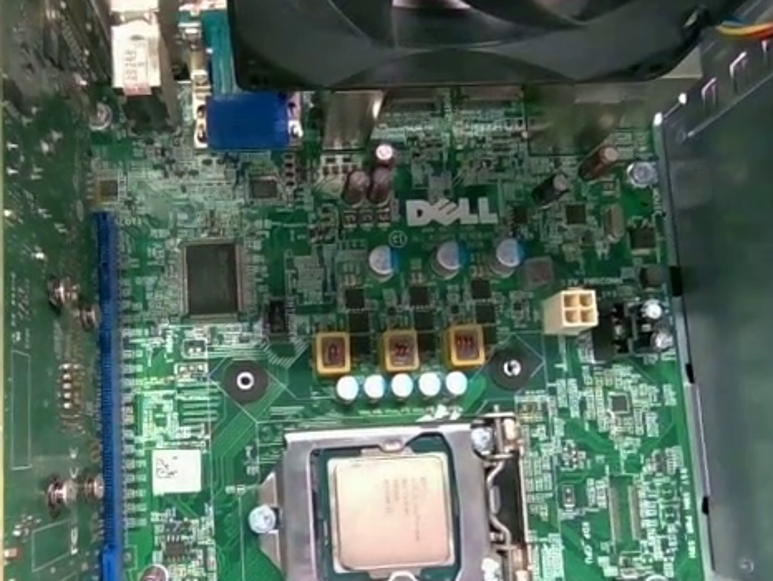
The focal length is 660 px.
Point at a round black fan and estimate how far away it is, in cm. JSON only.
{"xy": [306, 29], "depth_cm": 12.4}
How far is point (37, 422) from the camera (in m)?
0.123
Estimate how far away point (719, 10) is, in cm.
12.2
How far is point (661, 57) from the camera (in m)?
0.132
